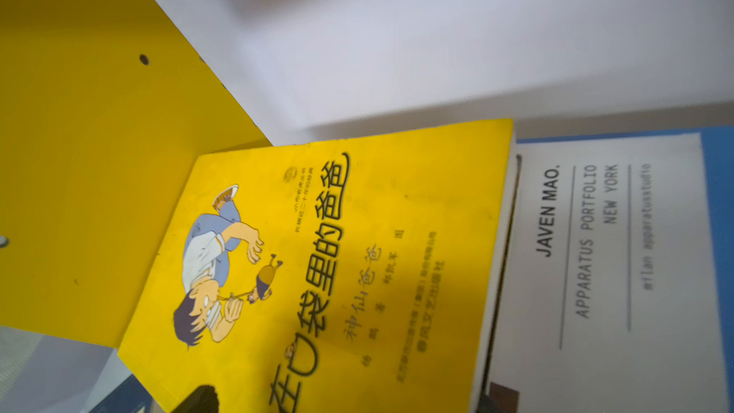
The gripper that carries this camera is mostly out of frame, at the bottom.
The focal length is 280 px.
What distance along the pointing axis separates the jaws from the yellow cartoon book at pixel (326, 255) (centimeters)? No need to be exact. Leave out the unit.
4
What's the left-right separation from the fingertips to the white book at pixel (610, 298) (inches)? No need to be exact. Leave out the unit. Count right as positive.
4
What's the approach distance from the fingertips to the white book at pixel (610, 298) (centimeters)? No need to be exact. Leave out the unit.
2
